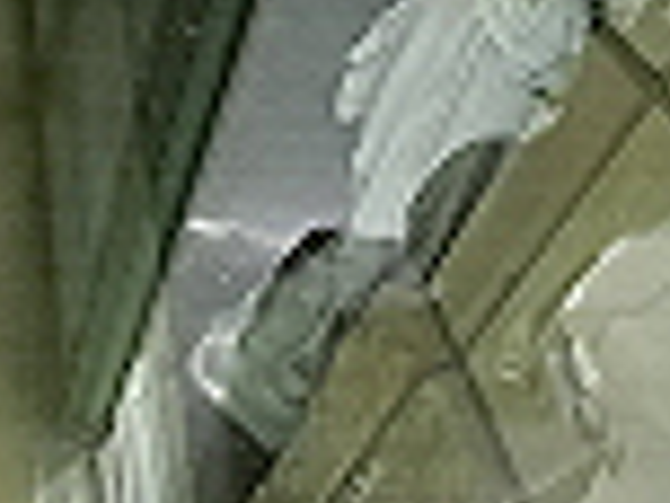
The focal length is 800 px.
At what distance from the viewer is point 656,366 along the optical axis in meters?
0.325

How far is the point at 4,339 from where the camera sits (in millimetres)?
1305

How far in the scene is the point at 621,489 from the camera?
326mm

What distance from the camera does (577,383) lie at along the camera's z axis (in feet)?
1.216

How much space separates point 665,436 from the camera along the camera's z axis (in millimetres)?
309

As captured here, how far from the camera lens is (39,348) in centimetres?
131.6

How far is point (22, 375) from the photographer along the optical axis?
1272mm

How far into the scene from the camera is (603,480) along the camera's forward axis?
0.338 metres

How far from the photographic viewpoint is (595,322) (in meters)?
0.370
